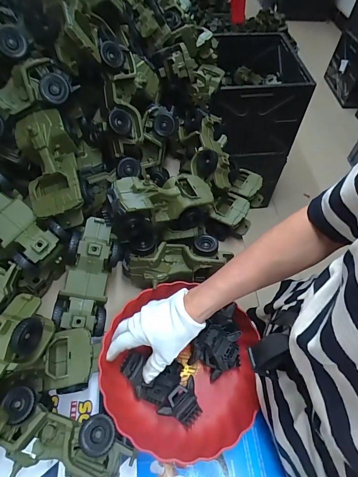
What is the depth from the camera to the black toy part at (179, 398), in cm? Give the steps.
Edge pixels: (192, 376), (159, 414)
True span across the line of sight ≈ 7.3 cm
Span in pixels = sqrt((192 - 159)^2 + (414 - 376)^2) = 50 px
Focal length ≈ 300 px
Distance = focal length * true span / span in pixels = 300 * 7.3 / 50 = 43.8 cm
